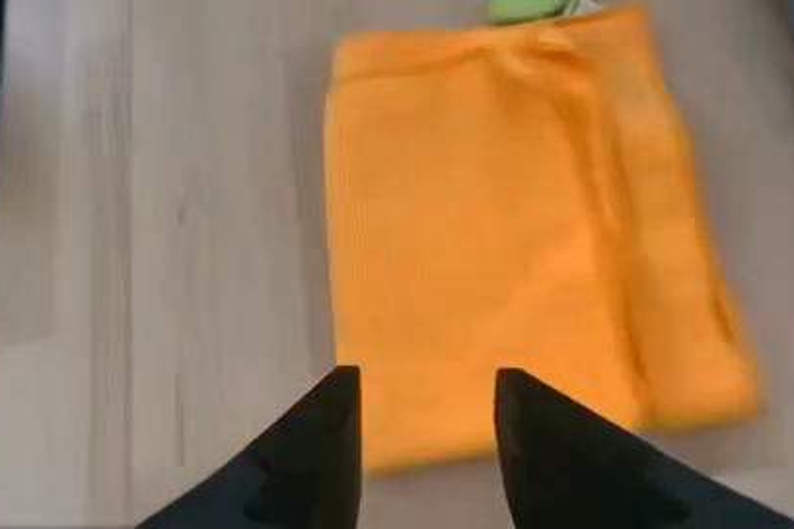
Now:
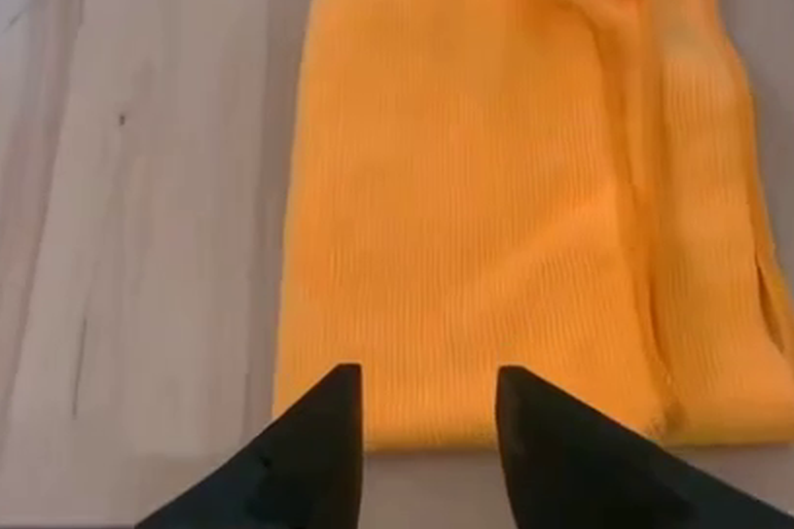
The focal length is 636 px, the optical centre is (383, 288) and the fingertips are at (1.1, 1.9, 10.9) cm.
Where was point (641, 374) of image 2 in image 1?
[624, 381]
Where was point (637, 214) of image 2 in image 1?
[611, 249]
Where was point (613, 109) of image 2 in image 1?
[581, 165]
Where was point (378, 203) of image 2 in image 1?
[400, 264]
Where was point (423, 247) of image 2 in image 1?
[440, 297]
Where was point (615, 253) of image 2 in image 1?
[595, 284]
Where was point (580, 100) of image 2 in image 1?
[553, 160]
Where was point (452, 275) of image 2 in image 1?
[466, 316]
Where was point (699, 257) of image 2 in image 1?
[662, 279]
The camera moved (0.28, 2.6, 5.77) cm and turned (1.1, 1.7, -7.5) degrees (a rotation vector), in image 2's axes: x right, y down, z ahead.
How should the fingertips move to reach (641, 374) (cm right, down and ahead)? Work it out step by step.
In image 1: (624, 381)
Lens distortion: small
With the camera's turn undone = (624, 381) rotated by (-1.1, -1.7, 7.5) degrees = (589, 422)
Parallax in x = 589 - 641 = -52 px
Pixels from centre = 589 - 383 = 206 px
Depth = (focal length · move right - pixels from centre · move ahead) / parallax = (636 · 0.28 - 206 · 5.77) / (-52) = (178.08 - 1188.62) / (-52) = -1010.54 / (-52) = 19.4 cm
Right of the camera = (x - centre x) · depth / focal length = (641 - 383) · 19.4 / 636 = 7.9 cm
Down from the camera = (y - centre y) · depth / focal length = (374 - 288) · 19.4 / 636 = 2.6 cm
From the fingertips = (right, down, depth) - fingertips = (7.9, 2.6, 19.4) - (1.1, 1.9, 10.9) = (6.8, 0.7, 8.5) cm
If I closed now, would that point be between the fingertips? no
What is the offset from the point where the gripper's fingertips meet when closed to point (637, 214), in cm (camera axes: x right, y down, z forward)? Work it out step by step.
In image 1: (611, 249)
Lens distortion: small
With the camera's turn undone = (611, 249) rotated by (-1.1, -1.7, 7.5) degrees = (592, 290)
Parallax in y = 290 - 214 = 76 px
Pixels from centre = 290 - 288 = 2 px
Depth = (focal length · move down - pixels from centre · move ahead) / parallax = (636 · 2.6 - 2 · 5.77) / 76 = (1653.6 - 11.54) / 76 = 1642.06 / 76 = 21.6 cm
Right of the camera = (x - centre x) · depth / focal length = (637 - 383) · 21.6 / 636 = 8.6 cm
Down from the camera = (y - centre y) · depth / focal length = (214 - 288) · 21.6 / 636 = -2.5 cm
From the fingertips = (right, down, depth) - fingertips = (8.6, -2.5, 21.6) - (1.1, 1.9, 10.9) = (7.5, -4.4, 10.7) cm
If I closed now, would that point be between the fingertips? no
